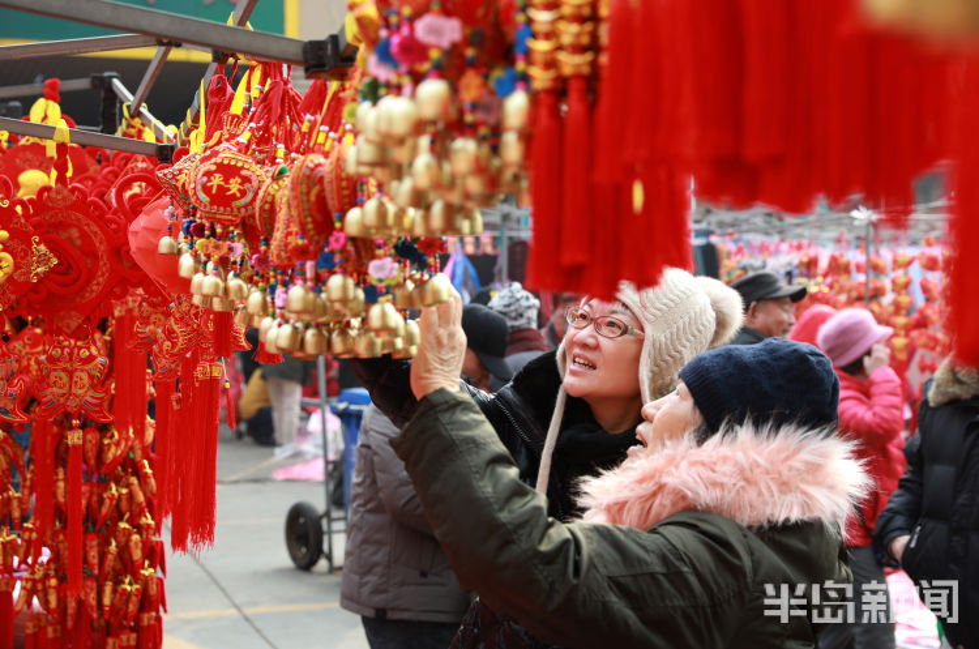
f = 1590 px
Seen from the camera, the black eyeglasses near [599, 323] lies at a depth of 2.53 m.
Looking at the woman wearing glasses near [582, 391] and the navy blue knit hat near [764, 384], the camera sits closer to the navy blue knit hat.
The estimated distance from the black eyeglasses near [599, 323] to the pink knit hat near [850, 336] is 1.91 m.
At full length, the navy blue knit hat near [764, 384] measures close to 0.22 m.
